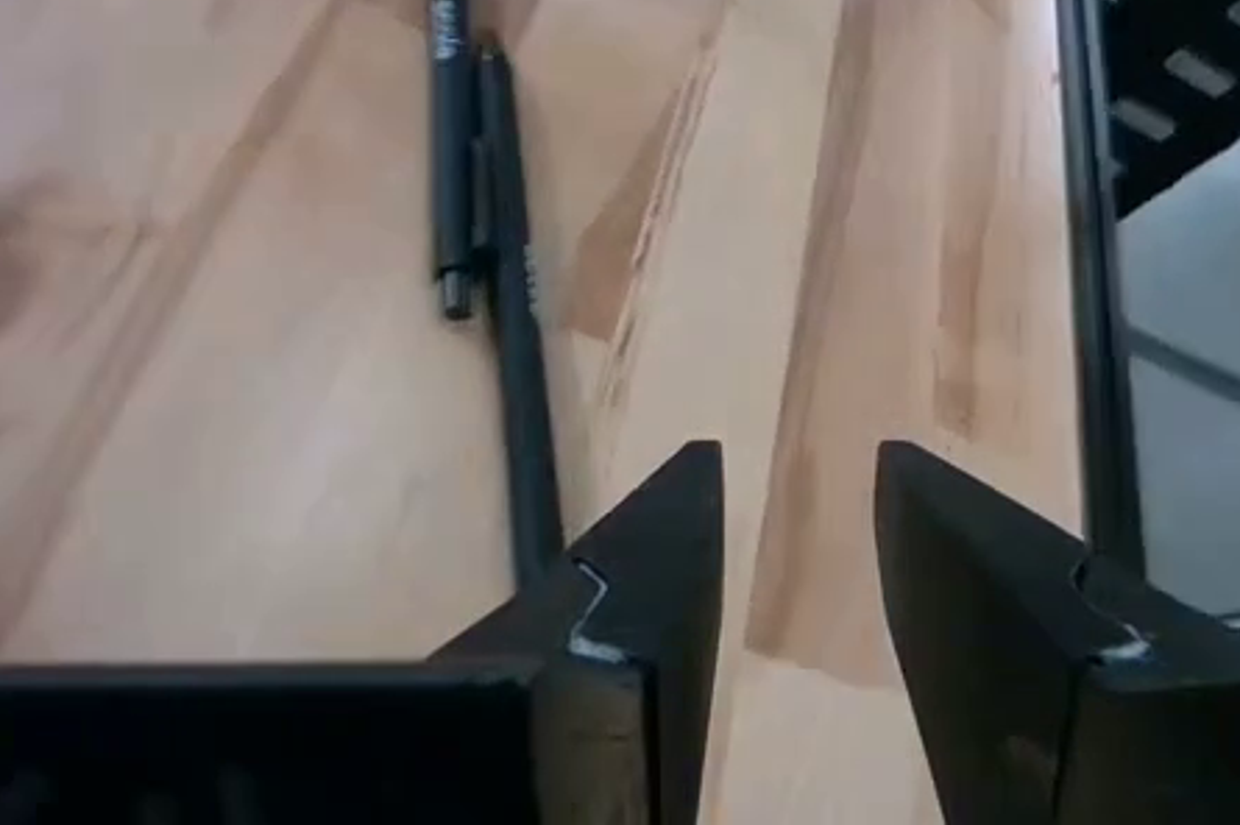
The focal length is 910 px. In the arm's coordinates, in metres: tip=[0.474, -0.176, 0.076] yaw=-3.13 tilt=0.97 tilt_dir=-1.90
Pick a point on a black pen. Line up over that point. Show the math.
Black pen: pixel (452, 54)
Going straight down, the gripper lands at: (602, 630)
Gap right in the image ≈ -0.050 m
Gap up in the image ≈ 0.128 m
Image right, in the arm's axes = (cos(yaw), sin(yaw)) = (cos(-3.13), sin(-3.13)) = (-1.000, -0.012)
Image up, in the arm's axes = (-sin(yaw), cos(yaw)) = (0.012, -1.000)
Move = gap right · image right + gap up · image up = -0.050 · (-1.000, -0.012) + 0.128 · (0.012, -1.000) = (0.052, -0.127) m
Target = tip + move = (0.474, -0.176) + (0.052, -0.127) = (0.526, -0.303) m
Distance to move = √(0.052² + (-0.127)²) = 0.137 m
Lined up before moving (within 0.02 m)? 0.137 ≥ 0.02, so no
